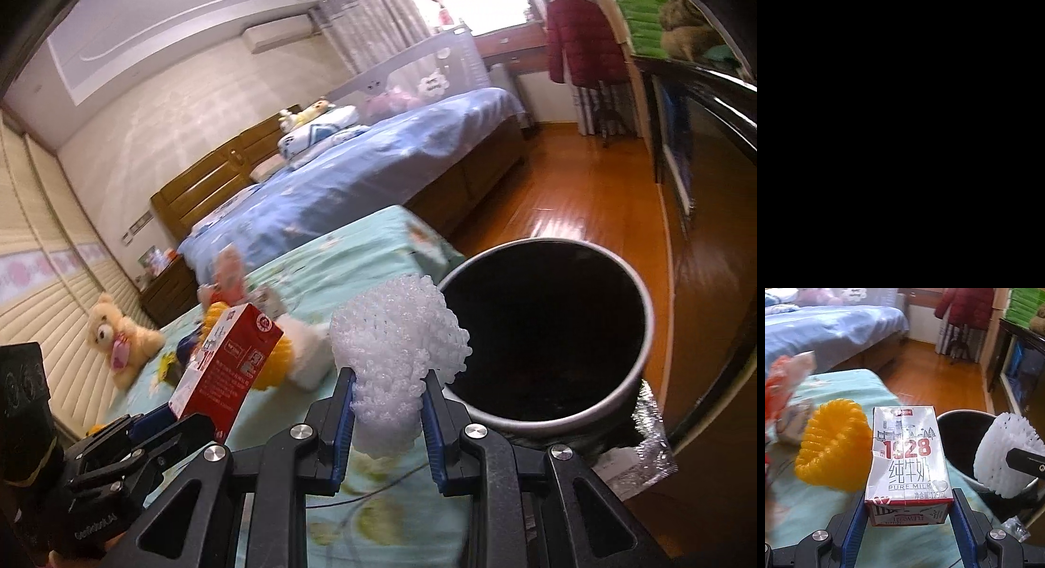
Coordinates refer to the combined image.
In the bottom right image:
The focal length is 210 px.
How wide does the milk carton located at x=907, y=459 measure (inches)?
About 1.7in.
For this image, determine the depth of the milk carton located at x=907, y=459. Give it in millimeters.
Around 122mm.
